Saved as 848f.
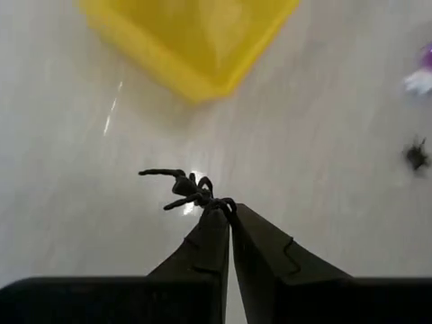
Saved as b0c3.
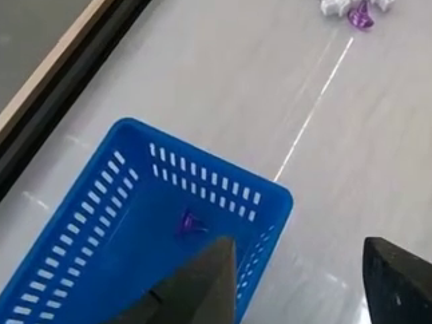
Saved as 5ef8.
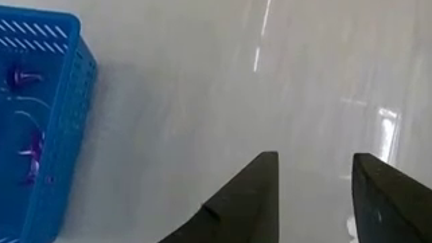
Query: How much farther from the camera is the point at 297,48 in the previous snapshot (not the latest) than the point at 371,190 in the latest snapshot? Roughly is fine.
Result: 26 centimetres
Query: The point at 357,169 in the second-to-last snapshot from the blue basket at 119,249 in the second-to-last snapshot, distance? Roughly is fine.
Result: 17 centimetres
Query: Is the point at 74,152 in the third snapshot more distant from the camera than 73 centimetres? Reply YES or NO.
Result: NO
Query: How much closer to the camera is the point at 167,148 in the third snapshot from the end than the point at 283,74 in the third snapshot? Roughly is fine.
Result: 11 centimetres
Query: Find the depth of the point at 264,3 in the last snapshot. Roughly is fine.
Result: 31 centimetres
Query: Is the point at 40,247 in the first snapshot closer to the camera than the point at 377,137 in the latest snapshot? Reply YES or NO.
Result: YES
